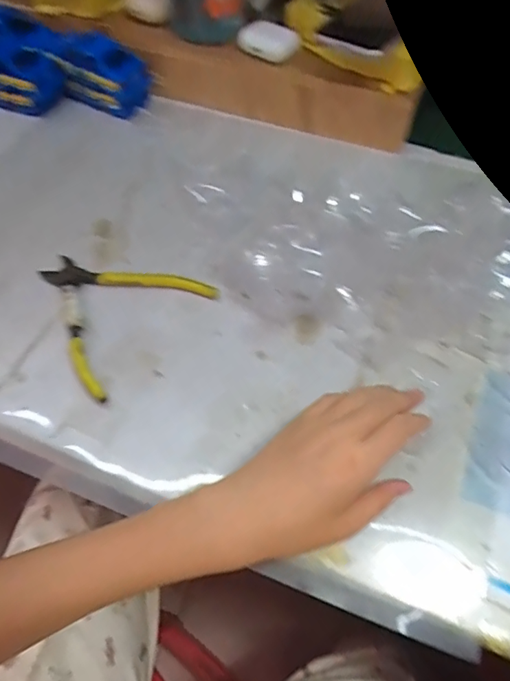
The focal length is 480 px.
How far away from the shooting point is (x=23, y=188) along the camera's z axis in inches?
19.22

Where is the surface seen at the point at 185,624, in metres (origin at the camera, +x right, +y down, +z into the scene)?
(-0.133, 0.547, 0.926)

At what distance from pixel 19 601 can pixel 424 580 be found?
0.774 ft

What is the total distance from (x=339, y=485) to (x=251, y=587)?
77.7cm

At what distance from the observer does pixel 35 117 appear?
567 millimetres

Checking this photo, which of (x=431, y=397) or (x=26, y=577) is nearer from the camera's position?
(x=26, y=577)

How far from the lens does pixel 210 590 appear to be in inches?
37.05

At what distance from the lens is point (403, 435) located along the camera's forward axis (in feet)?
0.958

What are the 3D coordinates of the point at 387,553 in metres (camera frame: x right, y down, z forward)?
(0.084, 0.134, 0.304)

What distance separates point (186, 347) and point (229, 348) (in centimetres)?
3.5

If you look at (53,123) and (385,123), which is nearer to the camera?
(385,123)

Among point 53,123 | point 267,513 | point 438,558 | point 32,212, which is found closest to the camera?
point 267,513

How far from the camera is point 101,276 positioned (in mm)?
415

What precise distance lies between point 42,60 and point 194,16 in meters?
0.180

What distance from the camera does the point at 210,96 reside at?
0.555 m

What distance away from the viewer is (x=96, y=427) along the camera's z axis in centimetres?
35.0

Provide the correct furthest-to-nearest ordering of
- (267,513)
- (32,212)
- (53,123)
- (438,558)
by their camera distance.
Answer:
1. (53,123)
2. (32,212)
3. (438,558)
4. (267,513)

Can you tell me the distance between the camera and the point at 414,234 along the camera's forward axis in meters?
0.413

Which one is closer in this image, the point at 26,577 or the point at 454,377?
the point at 26,577

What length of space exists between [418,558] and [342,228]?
264 mm

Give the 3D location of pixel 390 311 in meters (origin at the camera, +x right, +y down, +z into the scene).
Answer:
(0.111, -0.023, 0.394)

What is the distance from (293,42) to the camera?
52.6cm

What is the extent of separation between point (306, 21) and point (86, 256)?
34.7 centimetres
